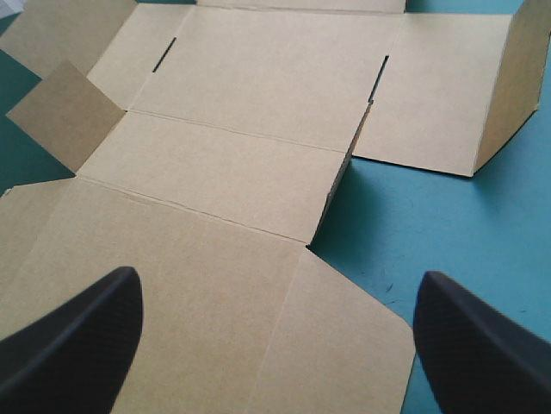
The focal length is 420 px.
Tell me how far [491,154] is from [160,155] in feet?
1.029

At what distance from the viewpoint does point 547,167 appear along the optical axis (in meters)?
0.333

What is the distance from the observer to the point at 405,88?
1.337 feet

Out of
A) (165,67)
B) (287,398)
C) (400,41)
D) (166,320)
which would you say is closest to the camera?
(287,398)

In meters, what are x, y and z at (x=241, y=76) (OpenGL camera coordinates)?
(-0.037, 0.125, -0.481)

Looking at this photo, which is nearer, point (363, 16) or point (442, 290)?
point (442, 290)

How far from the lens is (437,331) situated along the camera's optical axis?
0.351 feet

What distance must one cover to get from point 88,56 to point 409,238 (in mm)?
458

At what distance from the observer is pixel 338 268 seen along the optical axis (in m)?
0.340

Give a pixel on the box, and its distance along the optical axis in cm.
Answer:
(259,86), 46.5 cm

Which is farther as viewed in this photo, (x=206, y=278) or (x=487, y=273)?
(x=206, y=278)

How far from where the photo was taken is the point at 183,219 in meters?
0.405

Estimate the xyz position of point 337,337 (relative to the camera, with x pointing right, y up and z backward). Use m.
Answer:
(0.046, -0.111, -0.315)

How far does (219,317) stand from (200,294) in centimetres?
2.8

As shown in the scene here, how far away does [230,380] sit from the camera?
322mm

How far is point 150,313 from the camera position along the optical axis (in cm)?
36.8

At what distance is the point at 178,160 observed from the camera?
44.4cm
